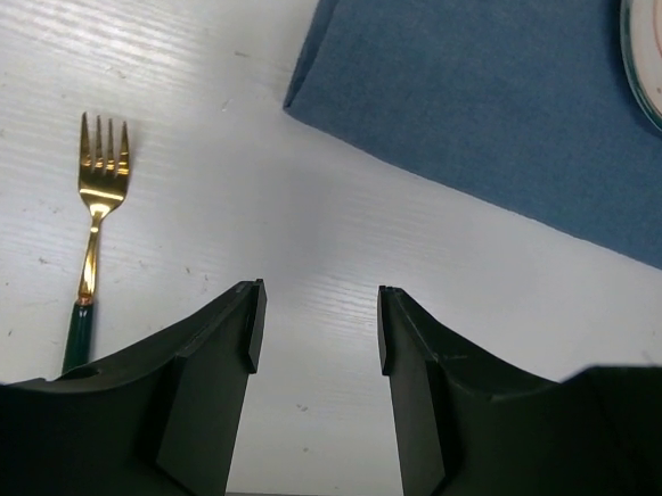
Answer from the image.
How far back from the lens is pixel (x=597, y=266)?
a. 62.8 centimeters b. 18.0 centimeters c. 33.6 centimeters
c

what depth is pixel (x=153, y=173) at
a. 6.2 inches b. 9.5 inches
b

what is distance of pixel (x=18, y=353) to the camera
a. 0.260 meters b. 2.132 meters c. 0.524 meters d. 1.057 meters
a

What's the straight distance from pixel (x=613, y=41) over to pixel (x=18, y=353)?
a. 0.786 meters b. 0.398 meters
b

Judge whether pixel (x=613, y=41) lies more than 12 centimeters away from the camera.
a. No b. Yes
b

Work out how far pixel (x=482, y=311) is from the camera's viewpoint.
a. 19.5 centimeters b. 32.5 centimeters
b

